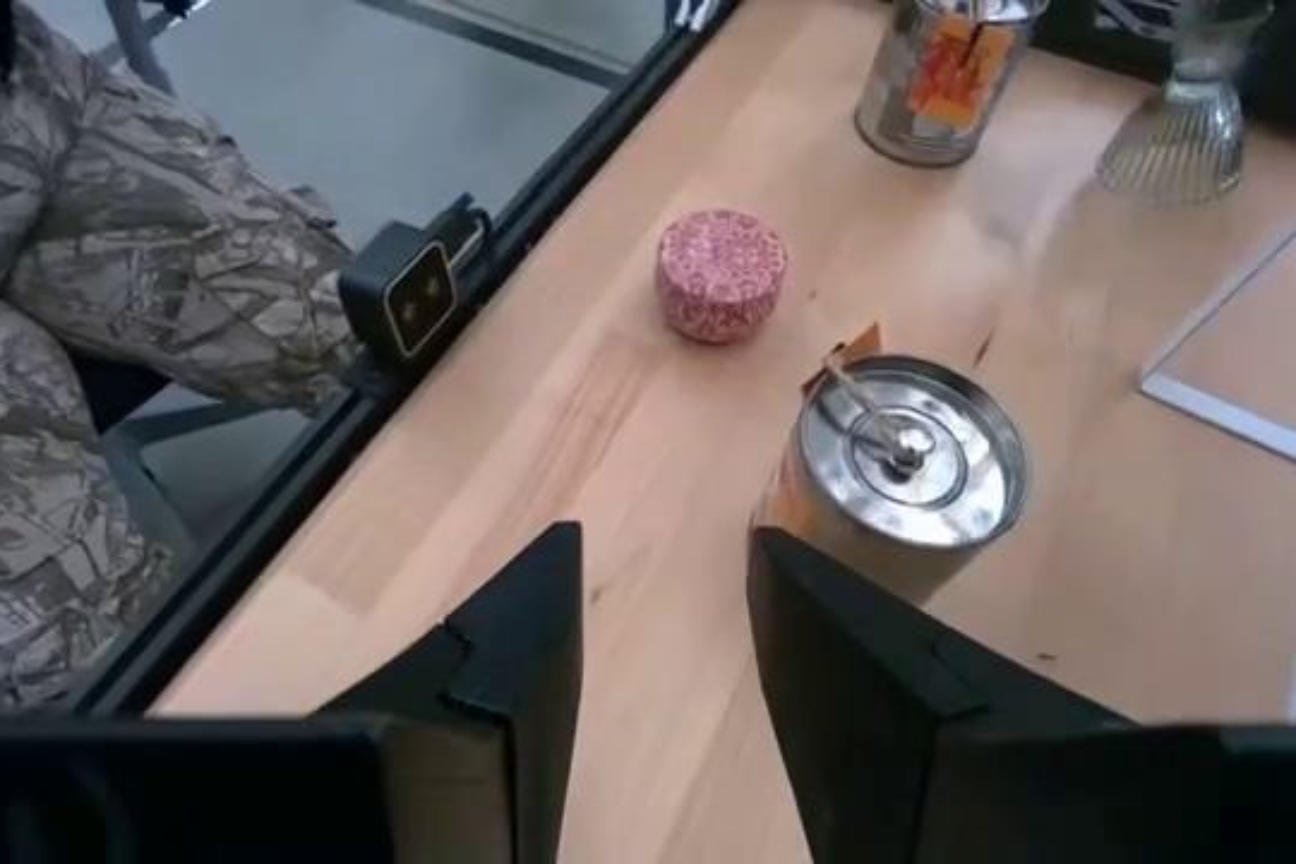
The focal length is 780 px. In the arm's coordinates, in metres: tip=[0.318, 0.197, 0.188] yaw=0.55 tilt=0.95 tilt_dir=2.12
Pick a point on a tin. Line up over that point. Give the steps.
Tin: pixel (901, 524)
Spot straight below the gripper: (631, 801)
Error right in the picture ≈ 0.082 m
Error up in the picture ≈ 0.067 m
Picture right, in the arm's axes = (cos(yaw), sin(yaw)) = (cos(0.55), sin(0.55)) = (0.853, 0.523)
Picture up, in the arm's axes = (-sin(yaw), cos(yaw)) = (-0.523, 0.853)
Move = error right · picture right + error up · picture up = 0.082 · (0.853, 0.523) + 0.067 · (-0.523, 0.853) = (0.035, 0.100) m
Goal = tip + move = (0.318, 0.197) + (0.035, 0.100) = (0.353, 0.297) m
Distance to move = √(0.035² + 0.100²) = 0.106 m
Already lined up (within 0.02 m)? 0.106 ≥ 0.02, so no
